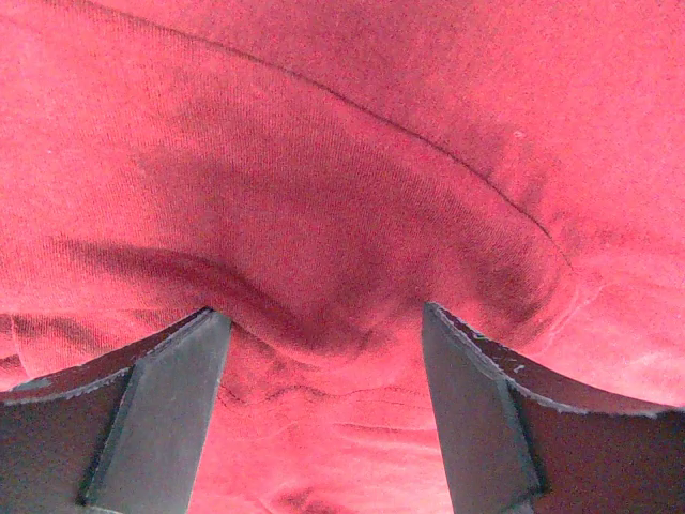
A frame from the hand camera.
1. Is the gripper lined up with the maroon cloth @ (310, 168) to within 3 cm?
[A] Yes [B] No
B
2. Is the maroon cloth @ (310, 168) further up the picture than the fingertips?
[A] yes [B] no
A
